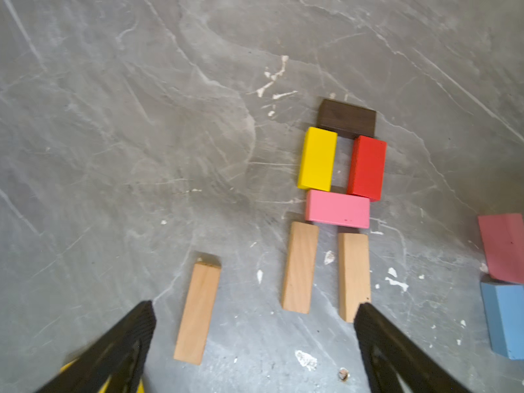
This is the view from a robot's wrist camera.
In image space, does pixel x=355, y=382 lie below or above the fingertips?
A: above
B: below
B
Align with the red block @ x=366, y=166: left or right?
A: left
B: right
B
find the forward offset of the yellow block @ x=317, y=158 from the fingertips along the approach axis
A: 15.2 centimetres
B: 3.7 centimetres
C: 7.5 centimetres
A
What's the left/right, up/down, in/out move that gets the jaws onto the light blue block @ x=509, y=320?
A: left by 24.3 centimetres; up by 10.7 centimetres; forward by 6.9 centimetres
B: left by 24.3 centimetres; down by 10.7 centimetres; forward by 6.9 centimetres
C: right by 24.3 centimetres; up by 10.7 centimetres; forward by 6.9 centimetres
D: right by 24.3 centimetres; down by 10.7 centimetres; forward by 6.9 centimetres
D
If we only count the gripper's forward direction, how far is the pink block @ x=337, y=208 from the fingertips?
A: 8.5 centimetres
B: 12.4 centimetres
B
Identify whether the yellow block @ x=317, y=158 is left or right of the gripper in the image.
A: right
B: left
A
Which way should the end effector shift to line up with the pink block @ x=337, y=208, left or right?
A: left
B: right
B
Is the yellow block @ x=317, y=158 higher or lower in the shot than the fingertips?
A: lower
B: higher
B
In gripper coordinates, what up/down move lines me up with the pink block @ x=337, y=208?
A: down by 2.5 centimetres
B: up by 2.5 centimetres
A
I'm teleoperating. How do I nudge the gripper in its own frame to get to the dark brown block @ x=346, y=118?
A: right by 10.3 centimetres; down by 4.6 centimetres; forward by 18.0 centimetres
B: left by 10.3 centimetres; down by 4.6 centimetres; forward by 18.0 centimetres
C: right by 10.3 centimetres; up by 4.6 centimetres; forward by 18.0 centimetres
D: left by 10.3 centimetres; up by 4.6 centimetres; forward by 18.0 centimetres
C
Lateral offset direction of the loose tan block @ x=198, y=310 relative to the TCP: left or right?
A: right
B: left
B
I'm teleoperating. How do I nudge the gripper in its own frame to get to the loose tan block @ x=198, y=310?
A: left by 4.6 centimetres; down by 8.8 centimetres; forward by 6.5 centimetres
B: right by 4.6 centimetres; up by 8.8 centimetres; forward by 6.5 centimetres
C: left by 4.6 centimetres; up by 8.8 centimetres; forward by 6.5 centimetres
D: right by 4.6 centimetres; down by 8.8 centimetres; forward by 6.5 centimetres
A
